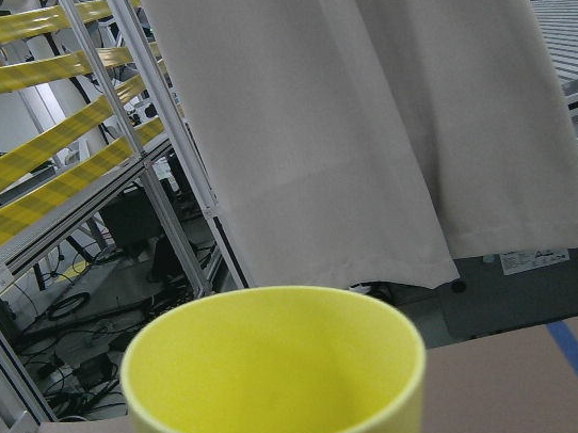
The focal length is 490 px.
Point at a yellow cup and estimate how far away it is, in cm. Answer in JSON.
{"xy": [278, 379], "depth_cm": 15.8}
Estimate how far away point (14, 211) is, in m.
1.398
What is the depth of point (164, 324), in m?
0.139
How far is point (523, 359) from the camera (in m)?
0.281
